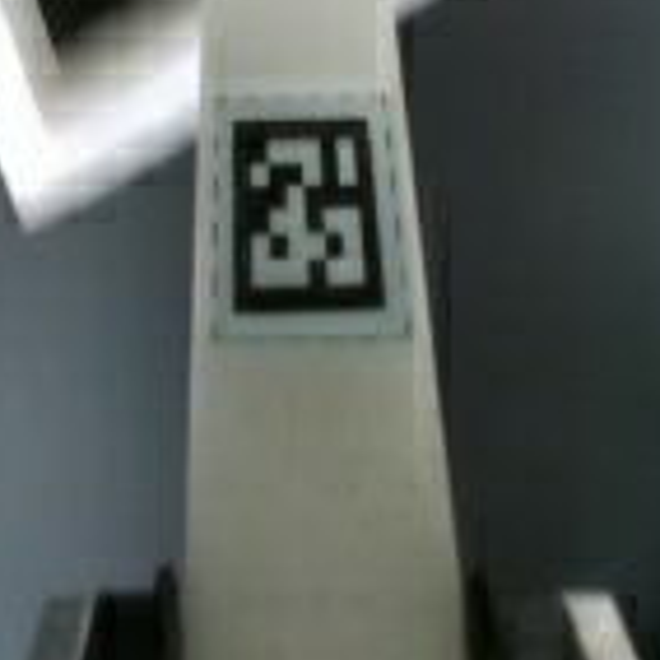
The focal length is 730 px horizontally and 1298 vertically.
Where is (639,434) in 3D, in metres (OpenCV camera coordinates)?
(0.168, 0.031, 0.419)

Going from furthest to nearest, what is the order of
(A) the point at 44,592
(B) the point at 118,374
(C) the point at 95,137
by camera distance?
(A) the point at 44,592, (B) the point at 118,374, (C) the point at 95,137

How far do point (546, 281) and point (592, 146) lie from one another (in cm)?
4.4

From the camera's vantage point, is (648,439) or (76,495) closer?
(76,495)

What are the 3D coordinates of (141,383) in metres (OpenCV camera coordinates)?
(-0.092, 0.015, 0.356)

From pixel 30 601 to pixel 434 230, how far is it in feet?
0.811

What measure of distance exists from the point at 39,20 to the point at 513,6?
19.3 centimetres

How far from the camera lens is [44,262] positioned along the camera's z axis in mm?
323

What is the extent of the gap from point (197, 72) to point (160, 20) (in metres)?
0.020

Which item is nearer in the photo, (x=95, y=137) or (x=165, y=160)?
(x=95, y=137)

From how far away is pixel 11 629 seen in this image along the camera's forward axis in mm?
407

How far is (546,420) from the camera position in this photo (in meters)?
0.405

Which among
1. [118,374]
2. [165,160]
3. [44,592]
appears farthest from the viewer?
[44,592]

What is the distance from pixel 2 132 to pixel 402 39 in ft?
0.528

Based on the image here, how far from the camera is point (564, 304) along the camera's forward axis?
37.6 cm

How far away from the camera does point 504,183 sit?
0.344m

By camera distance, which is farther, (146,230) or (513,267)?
(513,267)

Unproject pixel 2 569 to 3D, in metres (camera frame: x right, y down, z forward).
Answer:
(-0.176, 0.073, 0.389)

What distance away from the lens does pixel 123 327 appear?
1.122ft

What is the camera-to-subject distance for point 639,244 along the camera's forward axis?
0.369 metres

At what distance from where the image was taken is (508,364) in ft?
1.266

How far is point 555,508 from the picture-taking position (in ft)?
1.418

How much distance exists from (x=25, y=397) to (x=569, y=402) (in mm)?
279
